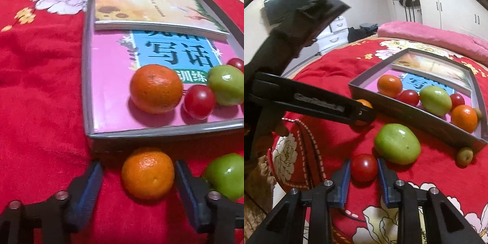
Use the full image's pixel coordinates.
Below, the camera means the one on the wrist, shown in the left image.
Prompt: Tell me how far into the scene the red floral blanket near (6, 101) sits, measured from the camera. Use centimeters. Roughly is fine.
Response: 14 centimeters

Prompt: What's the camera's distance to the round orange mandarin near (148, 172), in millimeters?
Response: 104 millimeters

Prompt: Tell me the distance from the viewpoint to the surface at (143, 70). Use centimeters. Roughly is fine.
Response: 12 centimeters

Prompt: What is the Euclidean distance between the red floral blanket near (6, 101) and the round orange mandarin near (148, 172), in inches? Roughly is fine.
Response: 6 inches

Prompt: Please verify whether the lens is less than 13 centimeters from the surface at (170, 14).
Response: no

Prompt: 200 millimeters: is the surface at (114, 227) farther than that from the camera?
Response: no

